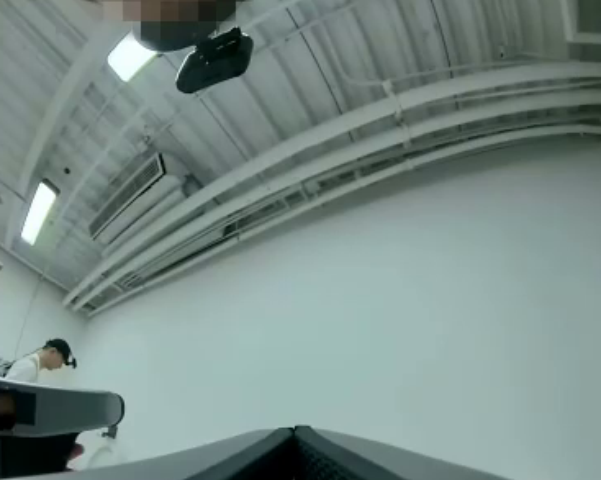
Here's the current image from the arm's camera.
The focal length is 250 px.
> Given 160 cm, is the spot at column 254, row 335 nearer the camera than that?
Yes.
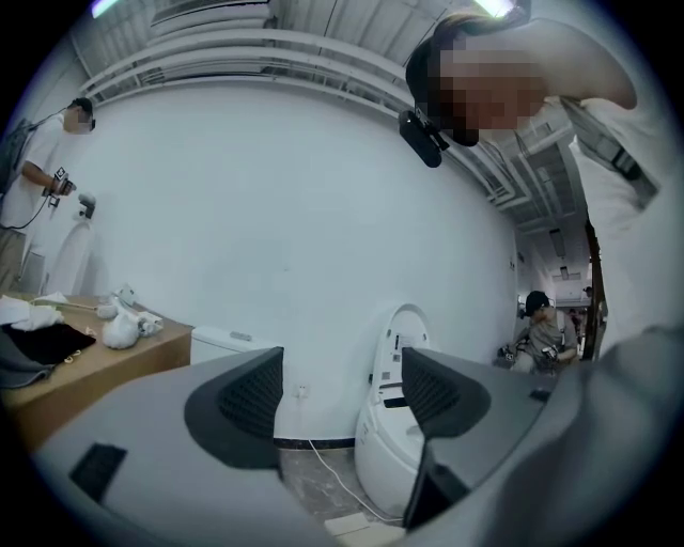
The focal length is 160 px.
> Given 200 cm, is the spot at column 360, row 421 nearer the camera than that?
Yes.
